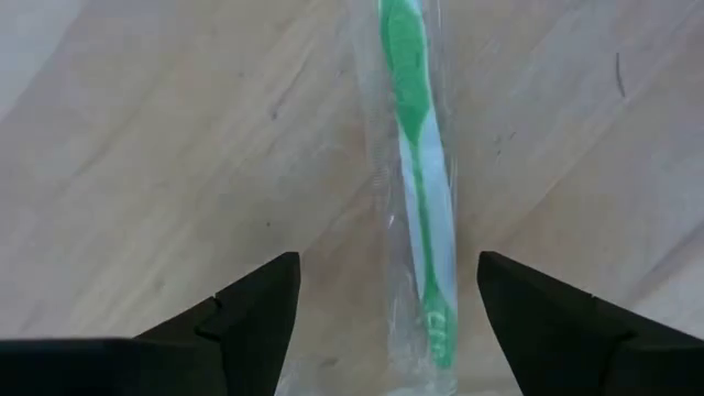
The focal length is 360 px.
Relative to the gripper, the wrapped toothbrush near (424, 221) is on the right.
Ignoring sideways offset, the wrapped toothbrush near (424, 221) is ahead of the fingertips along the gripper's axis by 11 millimeters.
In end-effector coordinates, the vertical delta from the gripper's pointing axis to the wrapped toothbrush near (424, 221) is 10 millimeters up.
